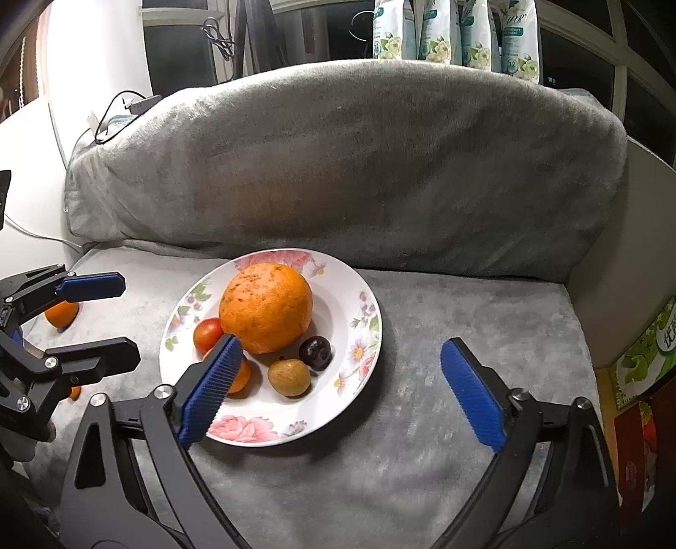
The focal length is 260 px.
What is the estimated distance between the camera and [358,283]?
0.207 m

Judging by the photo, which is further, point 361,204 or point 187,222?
point 187,222

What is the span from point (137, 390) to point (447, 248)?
0.323m

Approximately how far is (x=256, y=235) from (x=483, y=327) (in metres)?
0.235

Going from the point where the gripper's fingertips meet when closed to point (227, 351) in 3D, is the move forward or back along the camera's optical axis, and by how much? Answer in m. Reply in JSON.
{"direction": "back", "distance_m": 0.033}

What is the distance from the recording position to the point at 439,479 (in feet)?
0.365

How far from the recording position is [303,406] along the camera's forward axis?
0.147 m

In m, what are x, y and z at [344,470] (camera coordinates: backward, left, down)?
(-0.126, -0.003, 0.128)

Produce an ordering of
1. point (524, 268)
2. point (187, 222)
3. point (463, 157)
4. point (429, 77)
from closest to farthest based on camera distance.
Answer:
point (429, 77) → point (463, 157) → point (524, 268) → point (187, 222)

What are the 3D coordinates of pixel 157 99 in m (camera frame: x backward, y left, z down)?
(-0.295, 0.315, -0.290)

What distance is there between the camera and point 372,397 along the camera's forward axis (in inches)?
6.48

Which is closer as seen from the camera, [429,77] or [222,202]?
[429,77]

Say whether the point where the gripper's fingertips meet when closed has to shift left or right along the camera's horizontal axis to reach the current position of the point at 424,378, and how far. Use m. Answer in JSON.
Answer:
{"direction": "right", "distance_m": 0.061}

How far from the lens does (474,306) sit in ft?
0.688

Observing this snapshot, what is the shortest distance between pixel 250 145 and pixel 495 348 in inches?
10.39

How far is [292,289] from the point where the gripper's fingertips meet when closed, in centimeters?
6.0

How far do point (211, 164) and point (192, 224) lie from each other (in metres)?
0.089

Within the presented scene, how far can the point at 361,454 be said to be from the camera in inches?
5.27

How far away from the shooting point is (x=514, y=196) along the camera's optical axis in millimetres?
175

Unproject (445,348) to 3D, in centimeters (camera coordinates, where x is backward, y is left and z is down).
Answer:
(-10.8, -4.8, 3.7)

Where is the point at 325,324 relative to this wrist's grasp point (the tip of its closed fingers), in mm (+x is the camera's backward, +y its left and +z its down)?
(-78, 13, 11)

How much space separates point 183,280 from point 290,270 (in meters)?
0.174

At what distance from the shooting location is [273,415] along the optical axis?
144 mm

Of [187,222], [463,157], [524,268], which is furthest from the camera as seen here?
[187,222]

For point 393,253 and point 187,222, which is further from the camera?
point 187,222

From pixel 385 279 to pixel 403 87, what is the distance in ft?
0.562

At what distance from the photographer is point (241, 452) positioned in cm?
13.5
